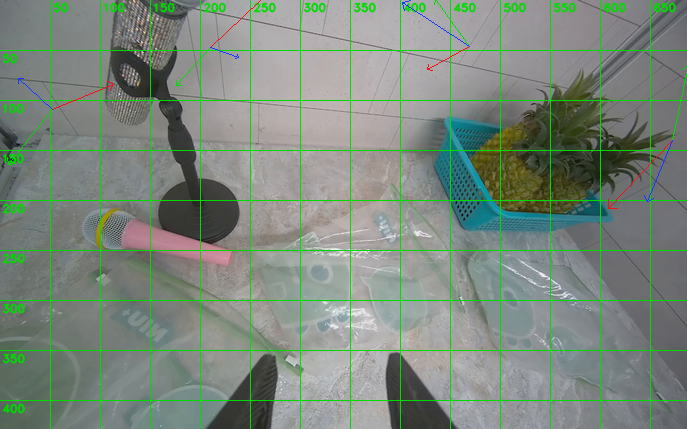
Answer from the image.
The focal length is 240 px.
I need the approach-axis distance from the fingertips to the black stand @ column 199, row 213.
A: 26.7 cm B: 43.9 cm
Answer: A
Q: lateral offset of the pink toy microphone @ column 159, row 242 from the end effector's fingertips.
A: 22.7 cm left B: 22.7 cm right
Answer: A
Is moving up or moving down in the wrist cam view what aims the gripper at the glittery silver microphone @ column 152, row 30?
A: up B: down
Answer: A
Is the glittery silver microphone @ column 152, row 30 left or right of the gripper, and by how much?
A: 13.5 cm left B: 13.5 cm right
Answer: A
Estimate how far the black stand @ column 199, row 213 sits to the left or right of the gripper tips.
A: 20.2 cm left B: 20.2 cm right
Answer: A
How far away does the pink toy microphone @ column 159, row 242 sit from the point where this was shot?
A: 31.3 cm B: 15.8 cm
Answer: A
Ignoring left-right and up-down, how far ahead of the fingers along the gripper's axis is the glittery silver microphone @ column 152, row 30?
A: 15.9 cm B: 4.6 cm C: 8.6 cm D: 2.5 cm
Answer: A
